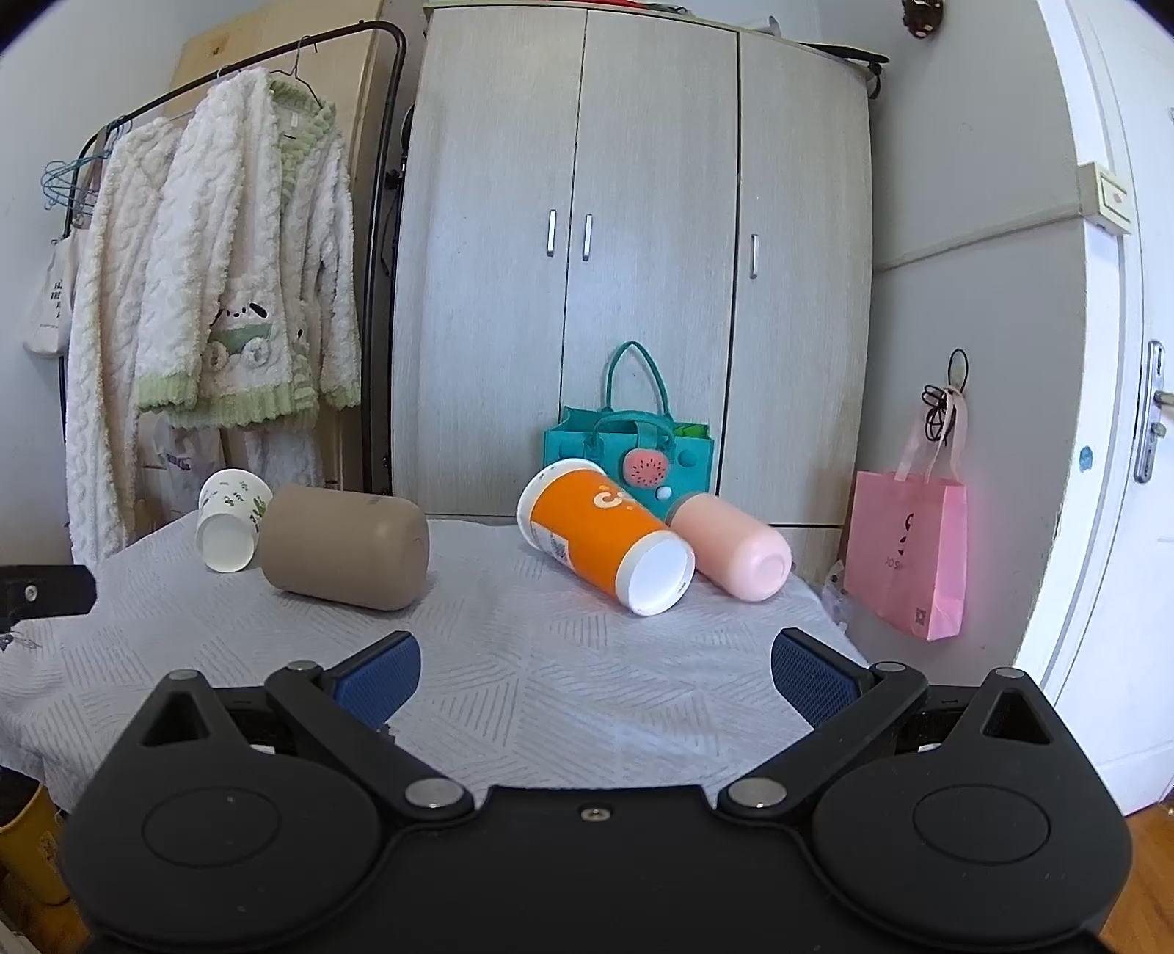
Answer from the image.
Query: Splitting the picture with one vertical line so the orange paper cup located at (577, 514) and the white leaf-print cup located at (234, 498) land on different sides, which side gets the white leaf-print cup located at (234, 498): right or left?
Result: left
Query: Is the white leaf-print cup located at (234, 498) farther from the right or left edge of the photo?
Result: right
